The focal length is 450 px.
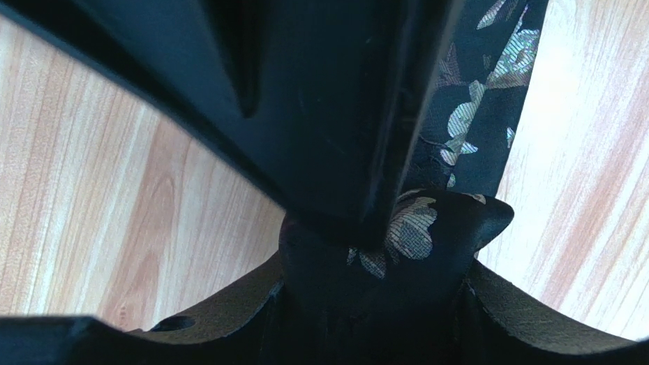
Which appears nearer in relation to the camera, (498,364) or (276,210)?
(498,364)

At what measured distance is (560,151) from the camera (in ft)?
0.475

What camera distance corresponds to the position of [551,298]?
0.154 meters

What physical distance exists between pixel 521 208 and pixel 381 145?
0.347ft

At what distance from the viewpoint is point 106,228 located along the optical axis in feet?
0.526

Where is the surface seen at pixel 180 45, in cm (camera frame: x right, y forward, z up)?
(-1.7, 5.7, 1.7)

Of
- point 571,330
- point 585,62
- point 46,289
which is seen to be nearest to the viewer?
point 571,330

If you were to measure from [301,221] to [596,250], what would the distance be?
0.401ft

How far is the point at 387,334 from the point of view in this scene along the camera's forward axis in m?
0.096

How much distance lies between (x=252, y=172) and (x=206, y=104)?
0.54 inches

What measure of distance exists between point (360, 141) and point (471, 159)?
0.087m

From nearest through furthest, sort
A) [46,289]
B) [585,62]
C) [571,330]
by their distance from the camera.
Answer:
[571,330] < [585,62] < [46,289]

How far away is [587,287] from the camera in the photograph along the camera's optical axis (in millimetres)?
153

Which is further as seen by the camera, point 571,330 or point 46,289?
point 46,289

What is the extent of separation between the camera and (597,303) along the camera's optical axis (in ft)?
0.503

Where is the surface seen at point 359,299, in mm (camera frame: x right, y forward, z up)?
(7, 95, -25)

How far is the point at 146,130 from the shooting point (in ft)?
0.504

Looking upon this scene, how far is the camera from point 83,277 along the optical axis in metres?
0.164

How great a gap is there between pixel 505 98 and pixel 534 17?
1.04 inches

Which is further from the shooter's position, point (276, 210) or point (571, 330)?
point (276, 210)

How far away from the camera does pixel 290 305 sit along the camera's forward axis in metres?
0.100

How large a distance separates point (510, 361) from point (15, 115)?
0.162m

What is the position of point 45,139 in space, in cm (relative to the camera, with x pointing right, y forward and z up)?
(-8.9, 15.6, 1.4)
